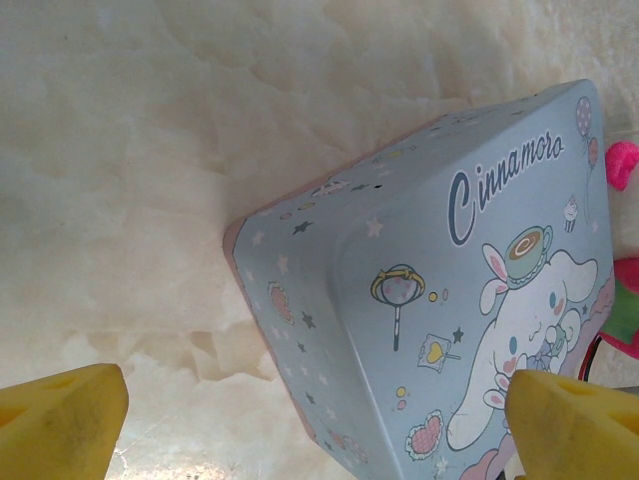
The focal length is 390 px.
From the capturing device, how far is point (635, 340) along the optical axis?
0.34 meters

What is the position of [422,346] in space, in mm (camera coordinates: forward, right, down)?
(124, 35, 33)

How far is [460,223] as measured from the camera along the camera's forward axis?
0.424 feet

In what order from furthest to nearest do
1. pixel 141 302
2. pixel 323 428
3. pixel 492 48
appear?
1. pixel 492 48
2. pixel 323 428
3. pixel 141 302

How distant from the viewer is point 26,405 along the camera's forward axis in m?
0.07

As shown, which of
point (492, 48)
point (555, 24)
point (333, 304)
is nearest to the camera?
point (333, 304)

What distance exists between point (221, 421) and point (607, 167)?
34.0cm

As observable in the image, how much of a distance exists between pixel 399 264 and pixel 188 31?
0.383 feet

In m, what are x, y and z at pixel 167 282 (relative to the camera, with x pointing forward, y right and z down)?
(0.150, -0.056, 0.015)

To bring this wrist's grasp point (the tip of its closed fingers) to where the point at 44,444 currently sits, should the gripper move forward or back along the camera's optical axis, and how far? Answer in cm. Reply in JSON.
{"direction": "back", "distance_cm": 2.6}

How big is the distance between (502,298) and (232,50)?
14.4cm

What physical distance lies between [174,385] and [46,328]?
0.05m

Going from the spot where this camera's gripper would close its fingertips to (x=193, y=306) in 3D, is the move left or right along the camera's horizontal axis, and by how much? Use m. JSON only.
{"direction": "left", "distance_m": 0.049}

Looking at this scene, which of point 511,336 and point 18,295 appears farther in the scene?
point 511,336

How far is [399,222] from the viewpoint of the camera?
0.11 meters

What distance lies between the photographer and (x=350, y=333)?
0.11 metres

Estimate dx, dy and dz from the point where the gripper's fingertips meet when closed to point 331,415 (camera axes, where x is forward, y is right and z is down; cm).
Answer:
(5.4, 0.6, 3.1)

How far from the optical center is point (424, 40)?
220 mm

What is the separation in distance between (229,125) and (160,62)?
0.03m

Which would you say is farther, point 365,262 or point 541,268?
point 541,268

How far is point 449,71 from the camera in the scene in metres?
0.23

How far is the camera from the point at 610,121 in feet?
1.25

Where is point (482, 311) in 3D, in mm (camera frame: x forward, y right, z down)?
(142, 62, 25)

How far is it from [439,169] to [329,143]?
7.7 centimetres

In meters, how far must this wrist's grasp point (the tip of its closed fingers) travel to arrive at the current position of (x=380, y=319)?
0.03

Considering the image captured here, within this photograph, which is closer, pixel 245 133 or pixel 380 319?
pixel 380 319

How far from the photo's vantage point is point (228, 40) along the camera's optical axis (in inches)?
6.13
